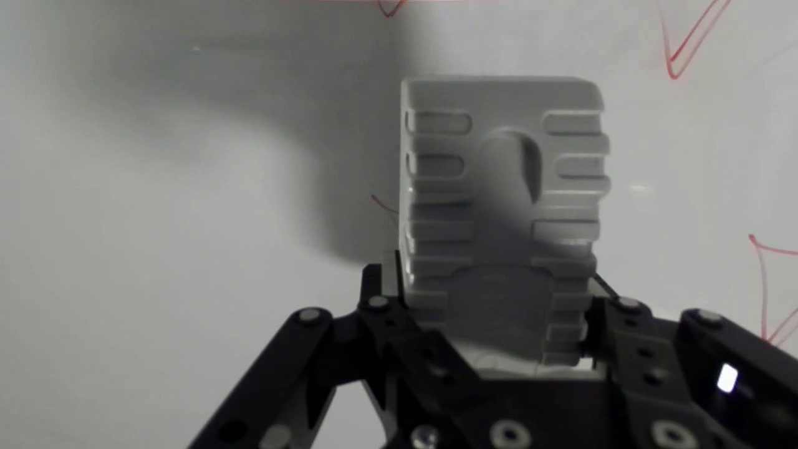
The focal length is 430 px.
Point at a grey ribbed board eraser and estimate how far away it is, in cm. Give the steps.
Position in the image: (505, 144)
Endpoints: (502, 354), (506, 77)
Apparent size = √((506 - 502)² + (354 - 77)²) = 277 px
Actual size ≈ 8.2 cm
Distance = focal length × actual size / apparent size = 430 × 8.2 / 277 = 12.7 cm
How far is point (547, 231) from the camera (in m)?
0.122
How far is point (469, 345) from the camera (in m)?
0.132
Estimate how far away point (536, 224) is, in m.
0.122
